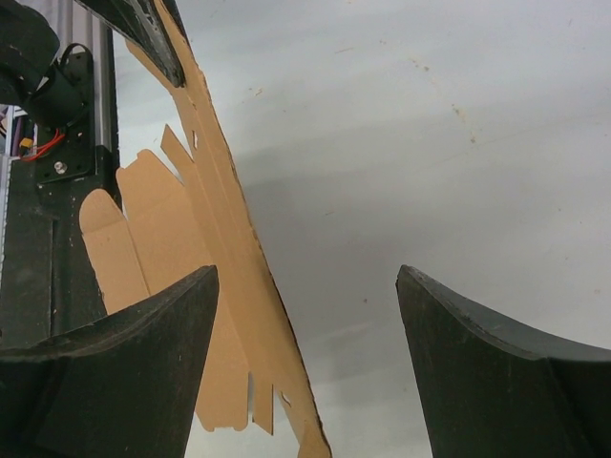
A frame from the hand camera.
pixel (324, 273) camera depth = 15.9 in
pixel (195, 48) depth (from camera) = 20.8 in
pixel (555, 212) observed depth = 16.2 in
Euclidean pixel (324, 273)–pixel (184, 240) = 6.1 in
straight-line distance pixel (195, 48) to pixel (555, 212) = 20.1 in
